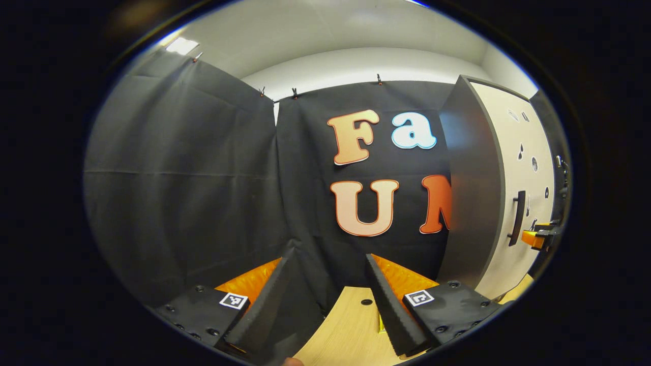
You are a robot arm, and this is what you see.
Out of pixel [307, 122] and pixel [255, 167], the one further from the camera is pixel [307, 122].
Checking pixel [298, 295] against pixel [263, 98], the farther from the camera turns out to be pixel [263, 98].
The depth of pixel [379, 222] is 30.0 inches.
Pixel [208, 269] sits 15.1 inches from the camera.
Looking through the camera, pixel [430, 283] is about 2.9 inches away.
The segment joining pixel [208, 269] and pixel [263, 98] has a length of 41.8 inches.
